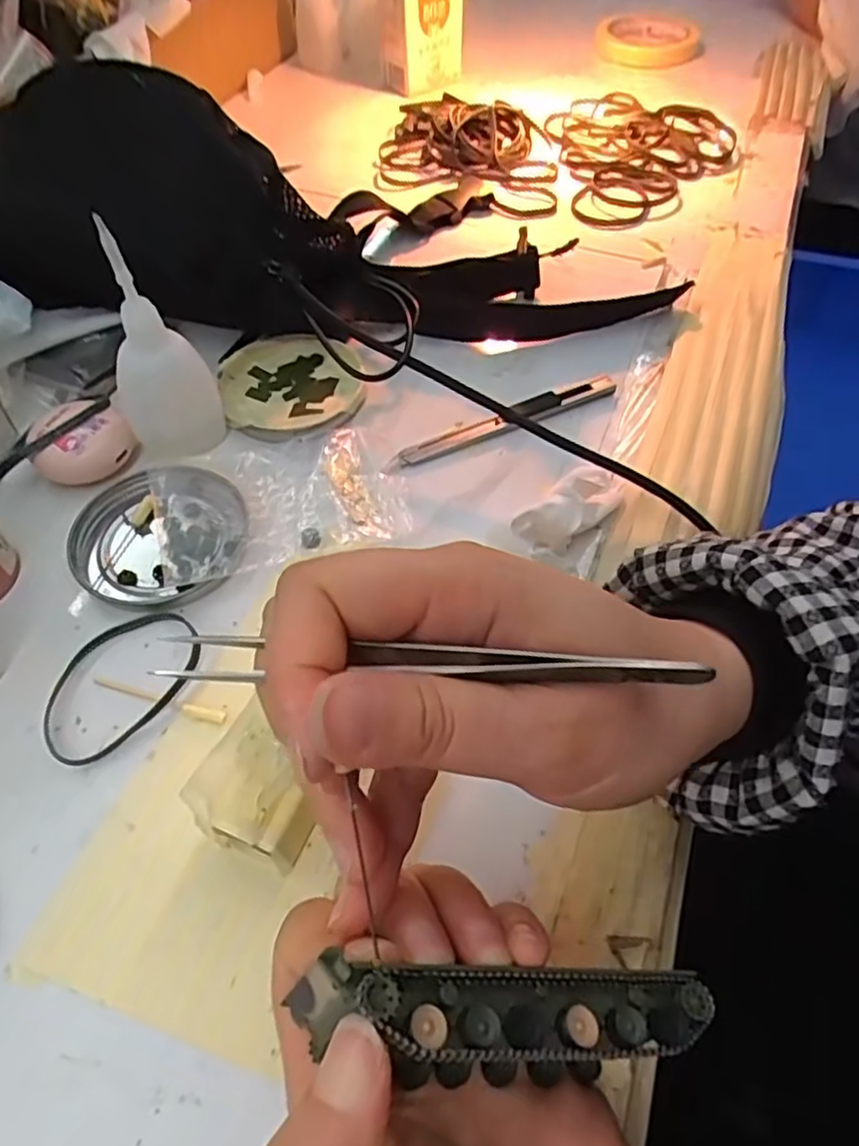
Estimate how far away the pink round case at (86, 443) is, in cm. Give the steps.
Edge pixels: (27, 441), (137, 441)
True size ~ 5.5 cm
Size in pixels = 137 - 27 = 110 px
Focal length ~ 680 px
Distance = focal length * true size / size in pixels = 680 * 5.5 / 110 = 34.0 cm
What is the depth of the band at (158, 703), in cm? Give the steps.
Edge pixels: (44, 745), (191, 624)
True size ~ 7.8 cm
Size in pixels = sqrt((191 - 44)**2 + (745 - 624)**2) = 190 px
Distance = focal length * true size / size in pixels = 680 * 7.8 / 190 = 27.9 cm
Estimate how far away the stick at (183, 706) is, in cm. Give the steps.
Edge pixels: (94, 684), (226, 719)
True size ~ 5.5 cm
Size in pixels = sqrt((226 - 94)**2 + (719 - 684)**2) = 137 px
Distance = focal length * true size / size in pixels = 680 * 5.5 / 137 = 27.3 cm
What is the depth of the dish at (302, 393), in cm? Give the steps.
Edge pixels: (218, 387), (368, 387)
True size ~ 8.3 cm
Size in pixels = 368 - 218 = 150 px
Distance = focal length * true size / size in pixels = 680 * 8.3 / 150 = 37.6 cm
